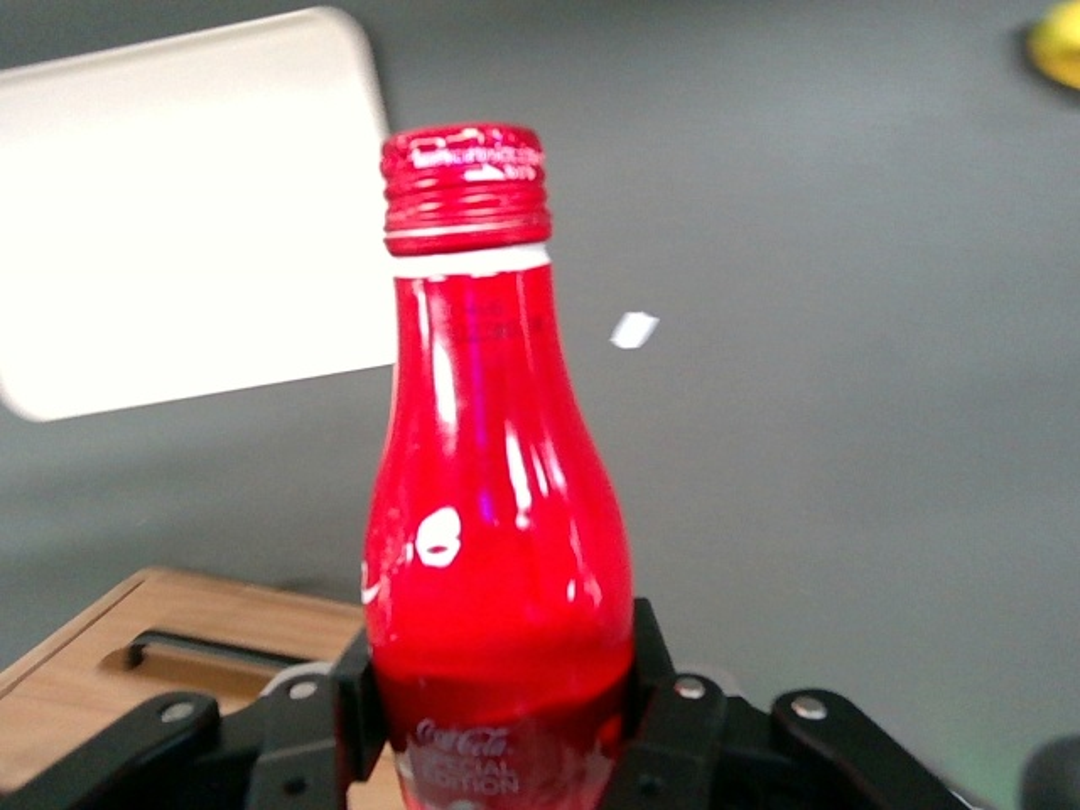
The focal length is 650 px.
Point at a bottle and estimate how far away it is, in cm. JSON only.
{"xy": [496, 589], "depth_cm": 10.3}
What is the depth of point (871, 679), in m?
0.600
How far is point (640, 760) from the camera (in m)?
0.081
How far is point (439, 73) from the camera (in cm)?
48.6
